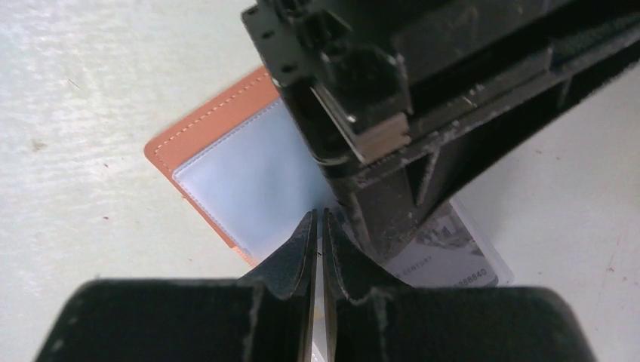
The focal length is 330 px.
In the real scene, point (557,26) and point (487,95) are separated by 22 millimetres, point to point.
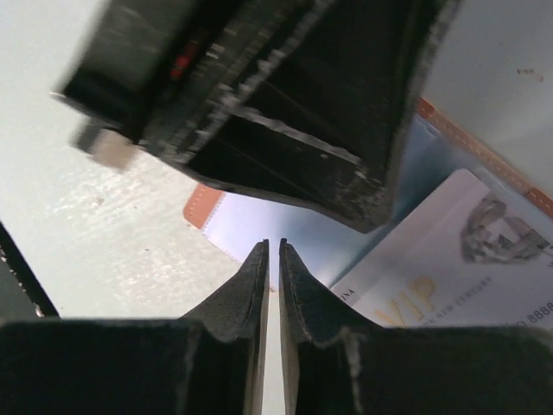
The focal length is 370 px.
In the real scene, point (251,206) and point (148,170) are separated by 57 millimetres, point to point.
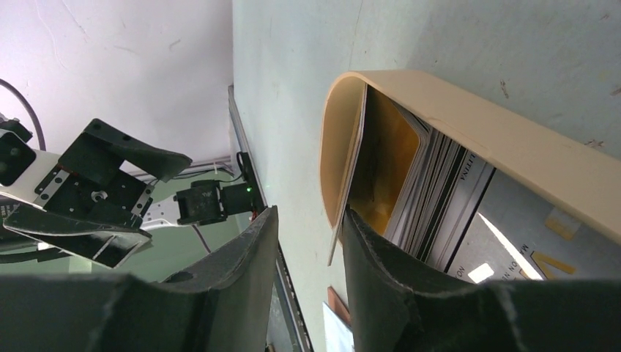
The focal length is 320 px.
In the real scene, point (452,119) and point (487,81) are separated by 43 millimetres, point to point.
